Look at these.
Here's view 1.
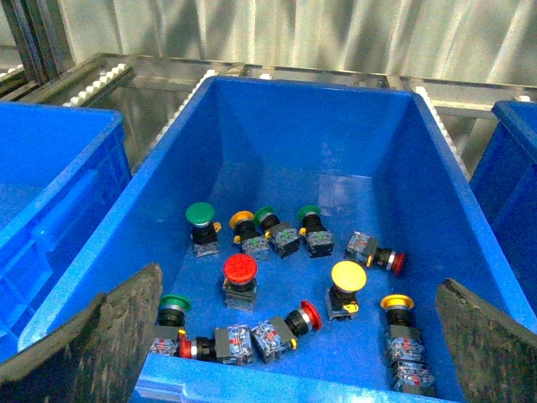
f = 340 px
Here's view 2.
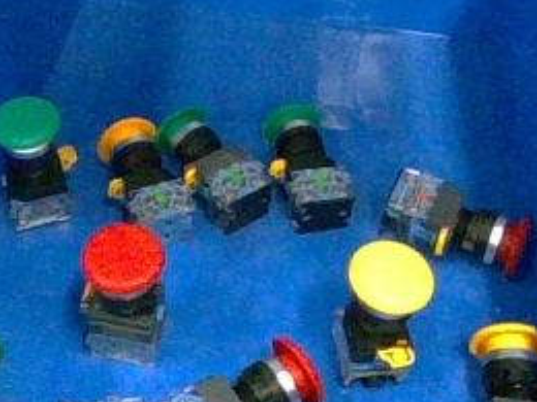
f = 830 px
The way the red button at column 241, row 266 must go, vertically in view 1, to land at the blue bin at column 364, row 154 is up.
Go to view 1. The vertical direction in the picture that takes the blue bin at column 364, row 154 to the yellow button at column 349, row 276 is down.
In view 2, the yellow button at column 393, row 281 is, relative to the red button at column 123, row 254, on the right.
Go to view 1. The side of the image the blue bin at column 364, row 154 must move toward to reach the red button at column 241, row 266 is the left.
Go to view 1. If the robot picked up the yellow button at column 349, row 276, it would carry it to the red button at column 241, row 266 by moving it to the left in the frame.
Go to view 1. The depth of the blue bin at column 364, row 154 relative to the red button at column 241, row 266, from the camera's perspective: farther.
